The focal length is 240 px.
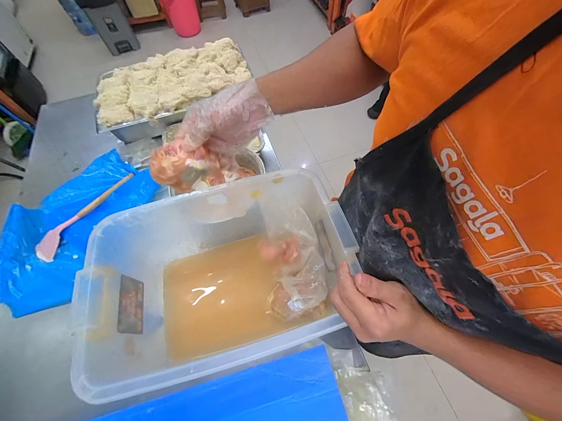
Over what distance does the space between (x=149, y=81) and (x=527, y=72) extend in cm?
90.6

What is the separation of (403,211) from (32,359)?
78.9 cm

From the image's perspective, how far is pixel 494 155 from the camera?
0.546ft

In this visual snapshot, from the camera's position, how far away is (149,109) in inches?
28.55

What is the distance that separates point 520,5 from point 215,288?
575 mm

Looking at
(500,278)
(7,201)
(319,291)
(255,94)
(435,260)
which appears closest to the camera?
(500,278)

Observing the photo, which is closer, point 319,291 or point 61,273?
point 319,291

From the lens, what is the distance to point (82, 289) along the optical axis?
0.366 m

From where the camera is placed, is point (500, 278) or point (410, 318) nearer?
point (500, 278)

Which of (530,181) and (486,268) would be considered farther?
(486,268)

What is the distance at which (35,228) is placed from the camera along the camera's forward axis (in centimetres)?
62.8

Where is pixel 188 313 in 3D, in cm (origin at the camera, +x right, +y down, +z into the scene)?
(-19.7, 22.0, 50.9)

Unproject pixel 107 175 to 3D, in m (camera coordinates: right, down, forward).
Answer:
(-0.515, -0.105, 0.712)

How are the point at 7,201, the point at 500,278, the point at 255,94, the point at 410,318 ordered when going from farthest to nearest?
the point at 7,201 > the point at 255,94 > the point at 410,318 > the point at 500,278

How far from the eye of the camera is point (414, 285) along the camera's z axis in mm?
276

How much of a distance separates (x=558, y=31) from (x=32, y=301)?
3.012 feet

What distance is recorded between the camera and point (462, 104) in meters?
0.177

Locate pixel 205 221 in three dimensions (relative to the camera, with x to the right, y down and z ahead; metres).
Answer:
(-0.161, 0.023, 0.511)

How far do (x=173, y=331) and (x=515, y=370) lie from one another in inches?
20.95

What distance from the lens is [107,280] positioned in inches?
15.93

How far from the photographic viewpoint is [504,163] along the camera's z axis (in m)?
0.163

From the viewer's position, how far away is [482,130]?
0.554 feet

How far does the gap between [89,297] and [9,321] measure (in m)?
0.396
